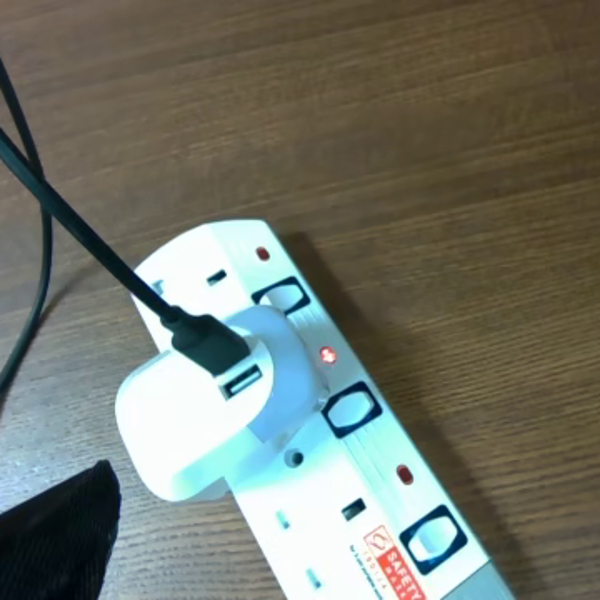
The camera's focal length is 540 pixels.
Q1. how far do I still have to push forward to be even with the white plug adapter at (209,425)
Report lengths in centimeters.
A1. Still 6.9 centimeters.

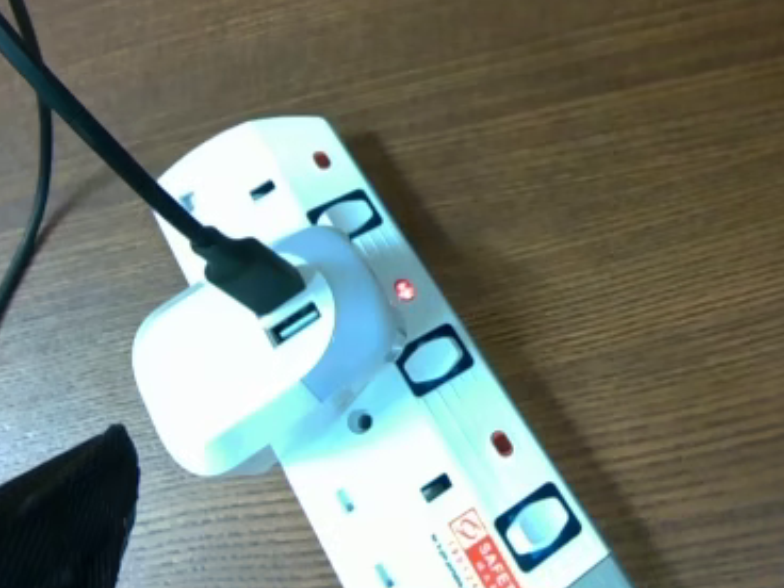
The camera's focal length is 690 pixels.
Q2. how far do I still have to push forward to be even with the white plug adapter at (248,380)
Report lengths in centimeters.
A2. Still 6.9 centimeters.

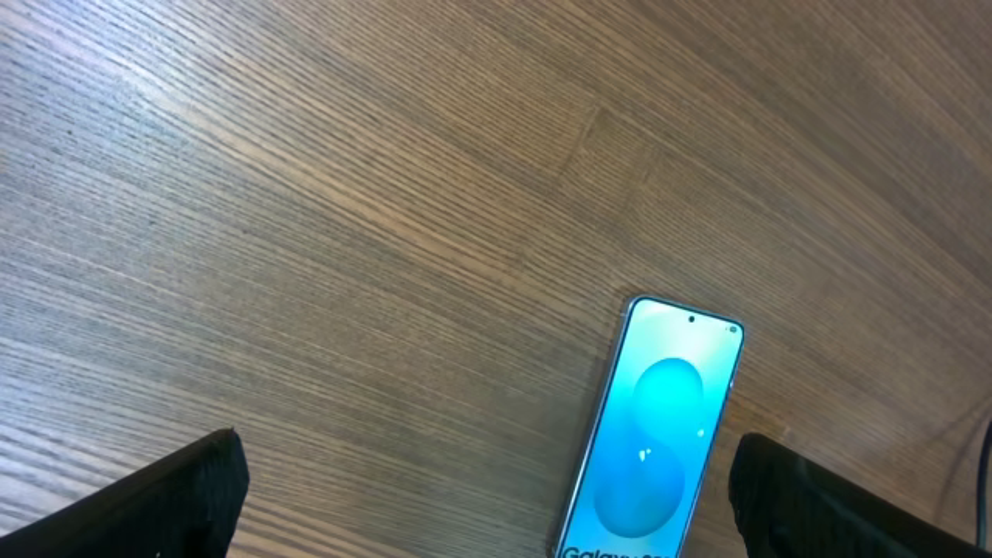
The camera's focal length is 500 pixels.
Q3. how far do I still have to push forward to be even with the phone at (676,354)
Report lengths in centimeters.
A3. Still 13.7 centimeters.

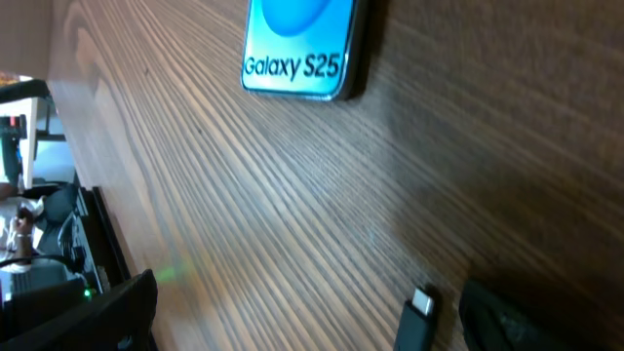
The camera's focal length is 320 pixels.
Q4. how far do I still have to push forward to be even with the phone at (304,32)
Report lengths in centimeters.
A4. Still 6.6 centimeters.

